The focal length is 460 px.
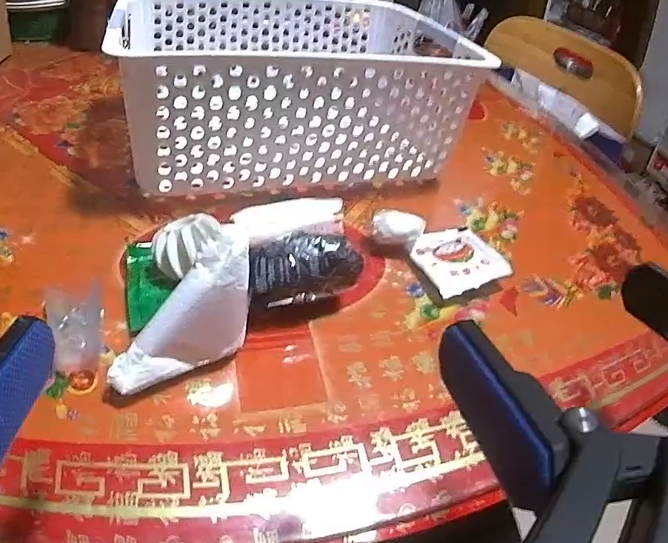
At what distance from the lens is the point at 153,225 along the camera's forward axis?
0.307 meters

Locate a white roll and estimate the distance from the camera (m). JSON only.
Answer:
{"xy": [289, 216], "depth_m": 0.297}

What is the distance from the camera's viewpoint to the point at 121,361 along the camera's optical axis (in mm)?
201

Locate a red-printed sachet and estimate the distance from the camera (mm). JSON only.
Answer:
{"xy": [459, 264], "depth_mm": 314}

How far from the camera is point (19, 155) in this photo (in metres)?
0.333

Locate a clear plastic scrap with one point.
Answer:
(74, 327)

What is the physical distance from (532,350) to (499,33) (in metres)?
0.833

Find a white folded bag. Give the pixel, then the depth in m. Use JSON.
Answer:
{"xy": [192, 327], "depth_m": 0.207}

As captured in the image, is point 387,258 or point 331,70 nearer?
point 331,70

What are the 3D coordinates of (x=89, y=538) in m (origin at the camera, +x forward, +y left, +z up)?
(0.156, 0.098, -0.125)

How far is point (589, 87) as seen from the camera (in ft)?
2.527

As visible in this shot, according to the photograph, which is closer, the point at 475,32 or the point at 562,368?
the point at 562,368

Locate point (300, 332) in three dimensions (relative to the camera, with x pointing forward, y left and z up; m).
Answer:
(0.267, 0.019, -0.036)

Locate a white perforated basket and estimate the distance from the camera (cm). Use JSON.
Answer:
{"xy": [296, 105], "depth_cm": 28.6}

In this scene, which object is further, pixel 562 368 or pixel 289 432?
pixel 562 368

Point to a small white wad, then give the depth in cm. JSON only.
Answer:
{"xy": [396, 229], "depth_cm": 31.7}

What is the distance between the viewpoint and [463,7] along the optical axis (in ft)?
3.314

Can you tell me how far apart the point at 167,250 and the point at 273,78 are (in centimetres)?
12.6

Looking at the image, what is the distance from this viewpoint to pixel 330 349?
0.263 meters

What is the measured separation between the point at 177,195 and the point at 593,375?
1.080 ft

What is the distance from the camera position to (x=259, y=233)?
28.8 cm

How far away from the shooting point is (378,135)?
0.331 meters

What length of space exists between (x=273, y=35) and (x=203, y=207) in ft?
0.745
